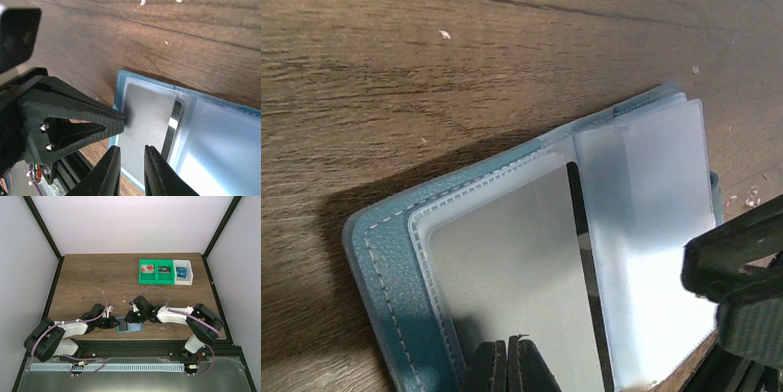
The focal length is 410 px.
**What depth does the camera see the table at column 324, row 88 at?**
7 cm

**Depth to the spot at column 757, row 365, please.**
32 cm

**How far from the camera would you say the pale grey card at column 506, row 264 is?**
10 cm

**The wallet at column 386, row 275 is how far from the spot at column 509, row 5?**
8 cm

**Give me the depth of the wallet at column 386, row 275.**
8 cm

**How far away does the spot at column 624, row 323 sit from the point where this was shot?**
14 cm

